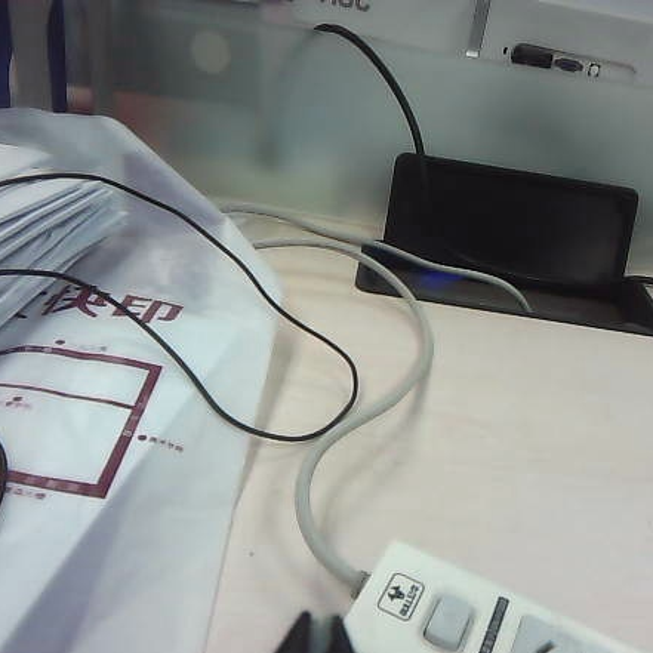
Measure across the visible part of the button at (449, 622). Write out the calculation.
Physical size: about 1.3 cm
Endpoints: (431, 614), (466, 630)
Apparent size = sqrt((466 - 431)^2 + (630 - 614)^2) = 38 px
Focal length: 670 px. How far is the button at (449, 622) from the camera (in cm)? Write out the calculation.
Distance from the camera = focal length * physical size / apparent size = 670 * 1.3 / 38 = 22.9 cm
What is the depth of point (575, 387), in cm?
45.3
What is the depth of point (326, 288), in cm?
52.8
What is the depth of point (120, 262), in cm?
43.0
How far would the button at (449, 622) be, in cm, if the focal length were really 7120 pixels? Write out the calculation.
Distance from the camera = focal length * physical size / apparent size = 7120 * 1.3 / 38 = 243.6 cm
